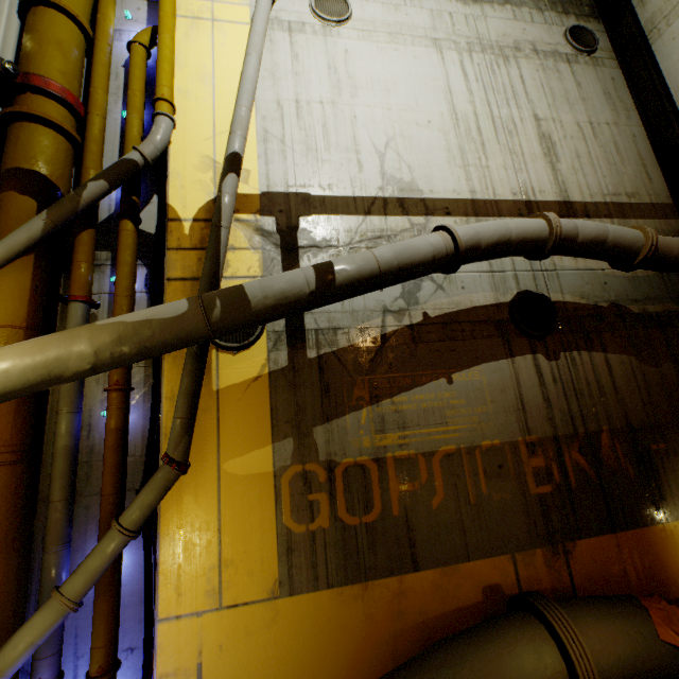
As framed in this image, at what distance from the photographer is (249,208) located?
5184mm

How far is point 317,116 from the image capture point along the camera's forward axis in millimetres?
5863

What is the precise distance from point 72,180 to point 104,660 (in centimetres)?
633

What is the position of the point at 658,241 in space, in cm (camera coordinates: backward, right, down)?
(-473, 445, -137)

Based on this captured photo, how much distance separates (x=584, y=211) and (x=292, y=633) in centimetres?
804

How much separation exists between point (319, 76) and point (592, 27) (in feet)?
22.8

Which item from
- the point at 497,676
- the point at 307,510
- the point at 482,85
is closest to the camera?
the point at 497,676

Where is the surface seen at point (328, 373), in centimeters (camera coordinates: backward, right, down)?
(-472, -15, 48)

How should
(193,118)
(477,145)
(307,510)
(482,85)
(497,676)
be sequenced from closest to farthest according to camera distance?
(497,676), (307,510), (193,118), (477,145), (482,85)

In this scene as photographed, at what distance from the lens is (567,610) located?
3510mm

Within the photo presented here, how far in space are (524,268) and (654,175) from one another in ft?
13.3

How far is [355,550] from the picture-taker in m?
4.20

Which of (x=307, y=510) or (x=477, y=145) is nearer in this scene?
(x=307, y=510)

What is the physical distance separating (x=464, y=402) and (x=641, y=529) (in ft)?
10.2

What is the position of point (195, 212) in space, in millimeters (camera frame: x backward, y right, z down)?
(-5016, -2124, -1873)

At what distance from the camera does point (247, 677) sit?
3.70 m

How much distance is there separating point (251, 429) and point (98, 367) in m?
1.85

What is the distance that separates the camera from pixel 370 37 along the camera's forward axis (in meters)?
6.57

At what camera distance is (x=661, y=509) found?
197 inches

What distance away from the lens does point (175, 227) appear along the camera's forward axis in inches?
193

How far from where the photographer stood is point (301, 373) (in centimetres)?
466

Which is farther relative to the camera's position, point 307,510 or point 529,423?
point 529,423

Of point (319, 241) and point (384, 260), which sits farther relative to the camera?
point (319, 241)
